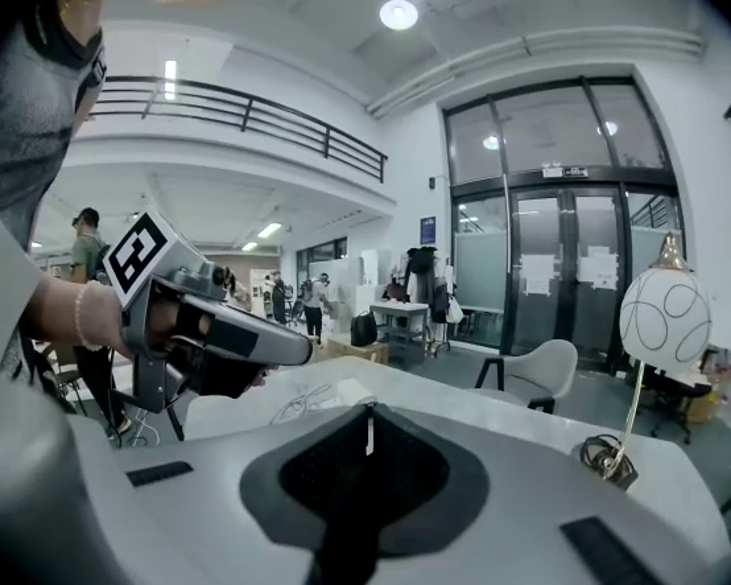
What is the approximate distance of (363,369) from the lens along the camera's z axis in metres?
0.702

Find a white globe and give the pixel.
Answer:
[664, 316]

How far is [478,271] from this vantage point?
286.6 centimetres

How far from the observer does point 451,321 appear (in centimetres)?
252.3

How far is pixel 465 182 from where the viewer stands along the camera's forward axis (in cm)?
287.2

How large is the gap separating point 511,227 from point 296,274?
15.255 feet

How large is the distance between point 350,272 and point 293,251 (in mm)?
1985

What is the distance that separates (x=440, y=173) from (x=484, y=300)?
2163mm

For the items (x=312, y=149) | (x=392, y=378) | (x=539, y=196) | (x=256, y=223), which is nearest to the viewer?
(x=392, y=378)

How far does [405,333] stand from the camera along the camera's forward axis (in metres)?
2.340

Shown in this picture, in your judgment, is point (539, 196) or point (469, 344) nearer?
point (539, 196)

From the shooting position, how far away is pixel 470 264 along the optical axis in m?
2.961

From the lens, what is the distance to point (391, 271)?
3674 millimetres

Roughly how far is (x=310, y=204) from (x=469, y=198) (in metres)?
2.832

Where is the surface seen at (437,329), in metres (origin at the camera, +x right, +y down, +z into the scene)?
(1.102, 0.559, 2.909)

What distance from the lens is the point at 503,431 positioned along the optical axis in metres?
0.325

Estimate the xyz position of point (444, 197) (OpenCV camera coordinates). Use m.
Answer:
(1.228, -1.526, 2.910)

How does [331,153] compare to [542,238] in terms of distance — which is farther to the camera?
[331,153]
